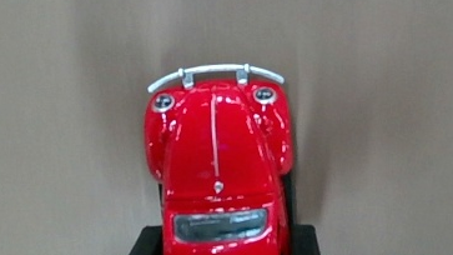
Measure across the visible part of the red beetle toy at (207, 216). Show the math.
Physical size ≈ 3.5 cm
Edges: (164, 220), (287, 210)
Size in the image = √((287 - 164)² + (220 - 210)²) = 123 px
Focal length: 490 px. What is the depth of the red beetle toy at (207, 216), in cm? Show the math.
Depth = focal length · physical size / size in the image = 490 · 3.5 / 123 = 13.9 cm
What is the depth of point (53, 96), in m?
0.16
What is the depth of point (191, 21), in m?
0.16
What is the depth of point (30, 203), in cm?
16.7
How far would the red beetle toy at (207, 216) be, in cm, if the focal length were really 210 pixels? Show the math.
Depth = focal length · physical size / size in the image = 210 · 3.5 / 123 = 6.0 cm
